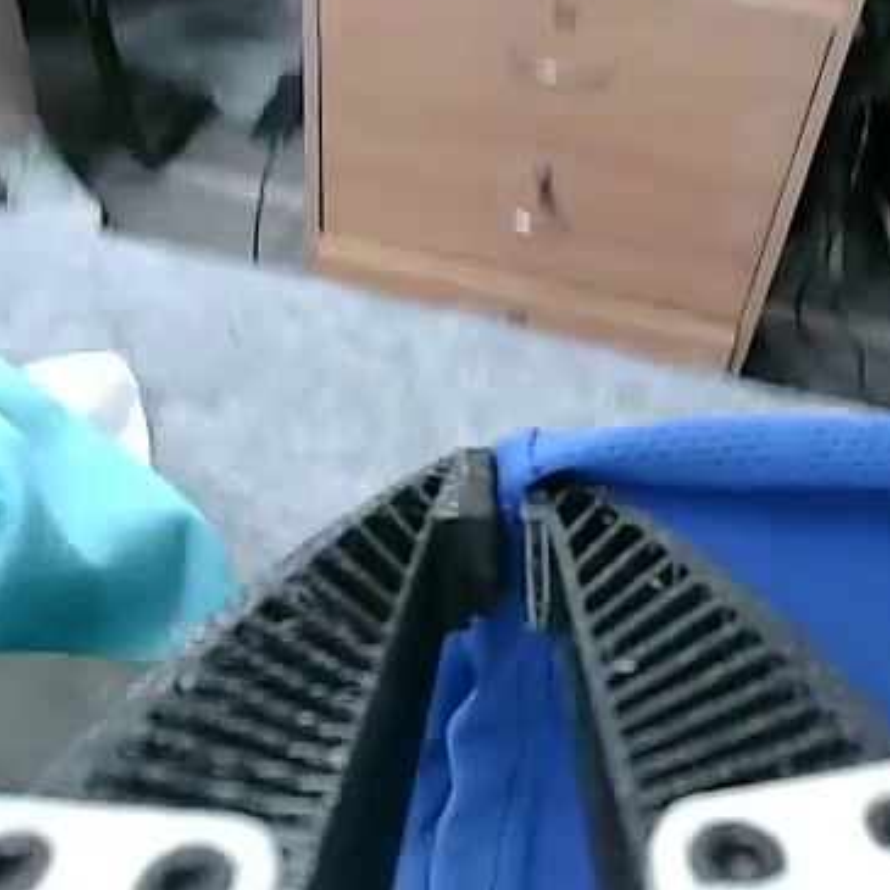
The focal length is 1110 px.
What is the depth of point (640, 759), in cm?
8.3
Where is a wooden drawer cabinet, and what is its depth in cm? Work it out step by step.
Pixel: (576, 91)
Opposite edges: (310, 47), (844, 47)
Size in the image = 844 − 310 = 534 px
Real size ≈ 49.9 cm
Depth = focal length × real size ÷ size in the image = 1110 × 49.9 ÷ 534 = 103.7 cm
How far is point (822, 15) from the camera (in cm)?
94.2
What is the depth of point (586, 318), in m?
1.192
